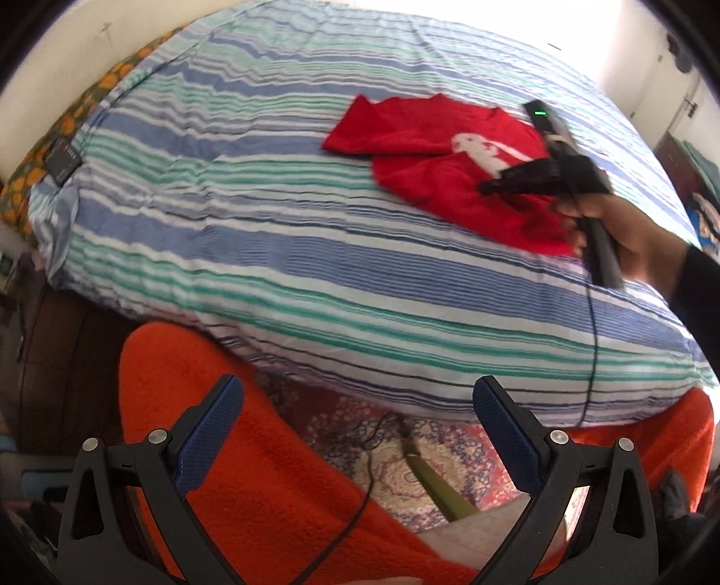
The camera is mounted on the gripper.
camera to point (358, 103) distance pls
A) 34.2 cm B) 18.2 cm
A
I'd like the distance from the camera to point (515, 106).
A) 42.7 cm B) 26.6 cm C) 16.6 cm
A
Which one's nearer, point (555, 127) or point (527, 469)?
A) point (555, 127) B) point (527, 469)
B
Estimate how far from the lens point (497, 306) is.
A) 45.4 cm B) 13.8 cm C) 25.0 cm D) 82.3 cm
C
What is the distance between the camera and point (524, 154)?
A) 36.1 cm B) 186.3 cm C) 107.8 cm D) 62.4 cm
A
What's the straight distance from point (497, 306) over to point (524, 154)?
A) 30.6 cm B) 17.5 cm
A
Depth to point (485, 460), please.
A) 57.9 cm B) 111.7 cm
A
